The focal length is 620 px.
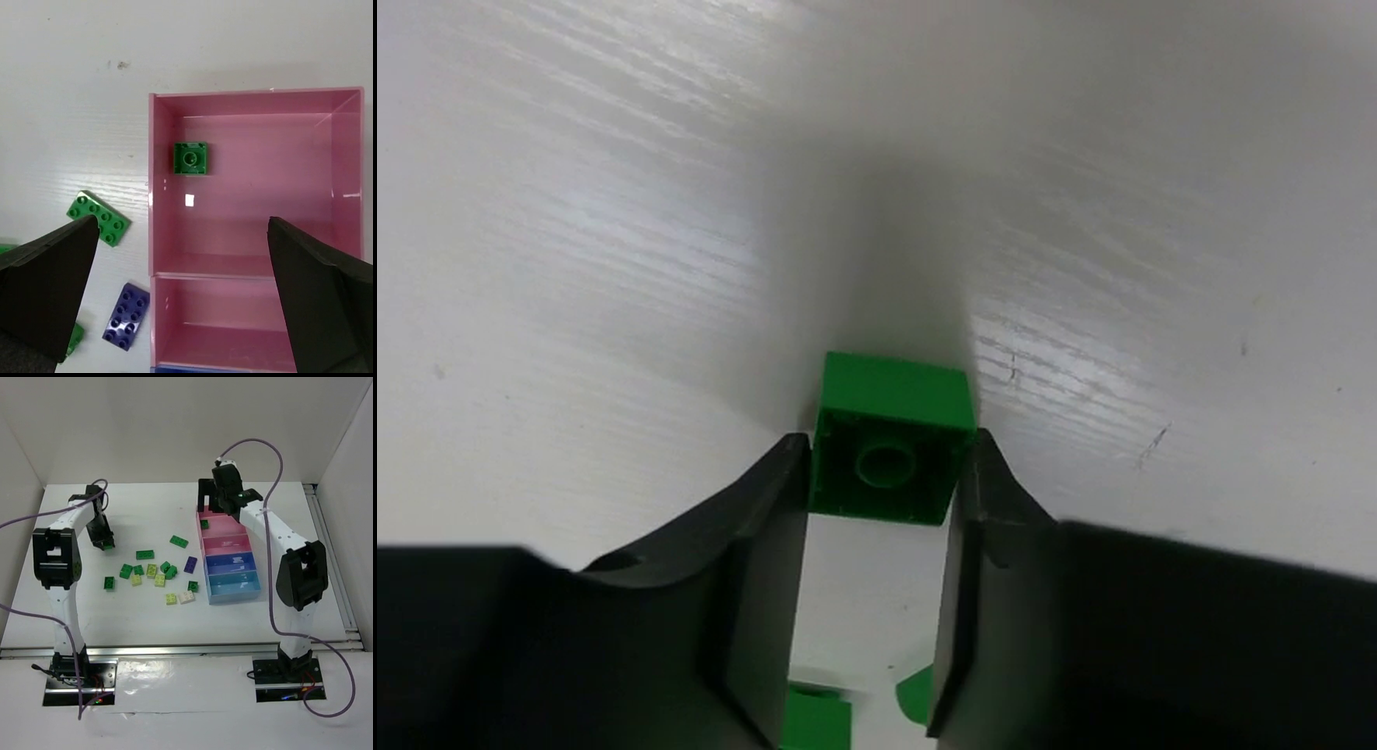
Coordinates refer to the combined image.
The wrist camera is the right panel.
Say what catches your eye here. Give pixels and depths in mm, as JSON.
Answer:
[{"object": "green brick", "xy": [896, 407], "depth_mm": 126}]

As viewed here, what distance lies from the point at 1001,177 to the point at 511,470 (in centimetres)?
14.2

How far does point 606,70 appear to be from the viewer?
0.103 metres

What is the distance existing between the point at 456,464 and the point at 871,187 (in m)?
0.131

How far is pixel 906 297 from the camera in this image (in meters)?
0.130

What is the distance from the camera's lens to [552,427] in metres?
0.151

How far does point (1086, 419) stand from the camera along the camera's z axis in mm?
151

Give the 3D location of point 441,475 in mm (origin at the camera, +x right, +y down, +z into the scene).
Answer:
(-115, 25, 161)

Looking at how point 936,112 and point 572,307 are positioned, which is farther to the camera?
point 572,307

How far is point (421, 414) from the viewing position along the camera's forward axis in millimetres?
148

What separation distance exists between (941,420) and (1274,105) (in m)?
0.082

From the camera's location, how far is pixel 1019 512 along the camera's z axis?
0.093 metres

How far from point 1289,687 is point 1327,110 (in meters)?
0.117

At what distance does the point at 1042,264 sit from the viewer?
4.94 inches

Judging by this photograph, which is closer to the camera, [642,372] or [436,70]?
[436,70]

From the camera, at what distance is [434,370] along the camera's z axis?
0.460ft

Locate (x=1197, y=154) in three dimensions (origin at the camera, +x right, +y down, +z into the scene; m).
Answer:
(0.059, -0.042, 0.112)

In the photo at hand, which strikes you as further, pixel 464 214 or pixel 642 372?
pixel 642 372
